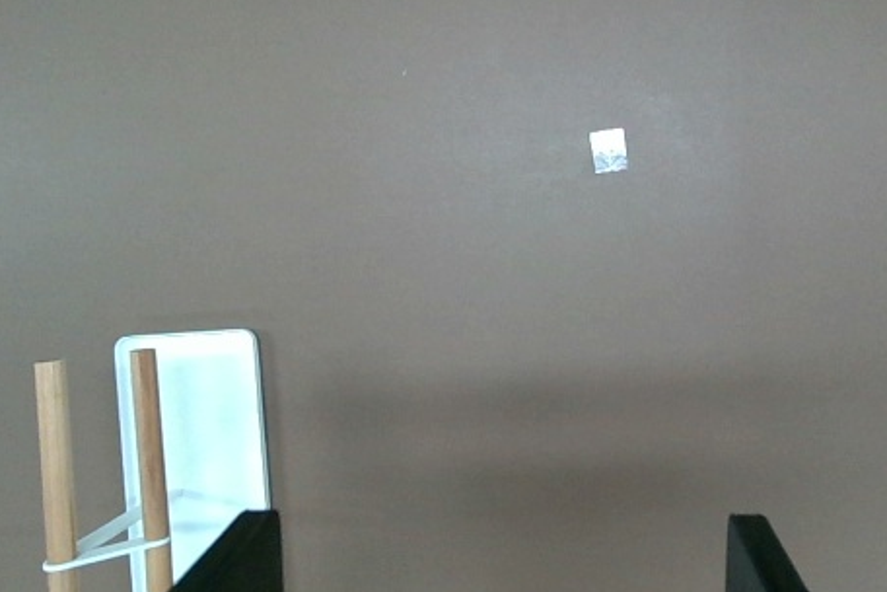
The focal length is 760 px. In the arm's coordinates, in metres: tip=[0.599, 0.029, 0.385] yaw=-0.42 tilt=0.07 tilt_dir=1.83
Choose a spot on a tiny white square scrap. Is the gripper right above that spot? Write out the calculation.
Tiny white square scrap: pixel (607, 143)
Going straight down, the gripper lands at: (564, 308)
Error right in the picture ~ 0.035 m
Error up in the picture ~ 0.121 m
Picture right, in the arm's axes = (cos(yaw), sin(yaw)) = (cos(-0.42), sin(-0.42)) = (0.913, -0.408)
Picture up, in the arm's axes = (-sin(yaw), cos(yaw)) = (0.408, 0.913)
Move = error right * picture right + error up * picture up = 0.035 * (0.913, -0.408) + 0.121 * (0.408, 0.913) = (0.081, 0.096) m
Goal = tip + move = (0.599, 0.029) + (0.081, 0.096) = (0.680, 0.125) m
Length of the move = sqrt(0.081**2 + 0.096**2) = 0.126 m
Lined up (within 0.02 m)? 0.126 >= 0.02, so no
